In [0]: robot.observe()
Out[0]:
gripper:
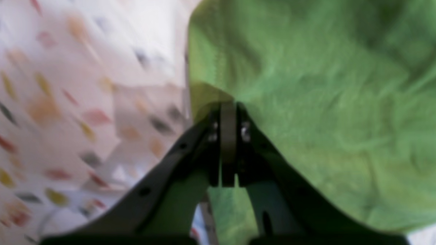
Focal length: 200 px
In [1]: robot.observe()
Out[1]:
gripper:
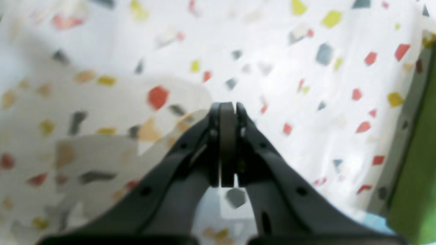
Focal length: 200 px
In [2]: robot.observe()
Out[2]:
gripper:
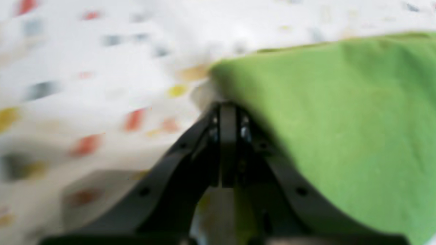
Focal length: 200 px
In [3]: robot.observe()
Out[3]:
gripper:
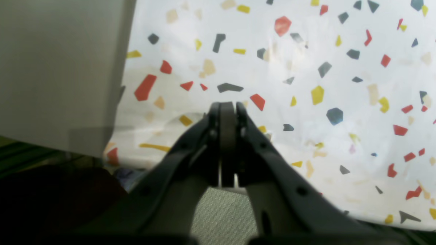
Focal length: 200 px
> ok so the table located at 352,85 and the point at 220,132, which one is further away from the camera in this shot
table located at 352,85
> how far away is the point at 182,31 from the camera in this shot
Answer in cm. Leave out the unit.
14.6
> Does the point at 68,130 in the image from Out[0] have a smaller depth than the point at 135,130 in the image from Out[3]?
yes
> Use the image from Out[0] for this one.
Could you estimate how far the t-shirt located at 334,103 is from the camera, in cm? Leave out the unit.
10.4
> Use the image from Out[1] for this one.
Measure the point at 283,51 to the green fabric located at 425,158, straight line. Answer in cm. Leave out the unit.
12.1
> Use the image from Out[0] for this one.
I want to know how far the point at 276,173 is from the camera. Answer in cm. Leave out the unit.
7.0
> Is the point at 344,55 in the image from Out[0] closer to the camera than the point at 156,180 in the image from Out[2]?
no
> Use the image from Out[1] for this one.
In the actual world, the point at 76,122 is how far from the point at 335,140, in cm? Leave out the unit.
16.9
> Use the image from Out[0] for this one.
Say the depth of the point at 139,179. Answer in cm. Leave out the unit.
12.7
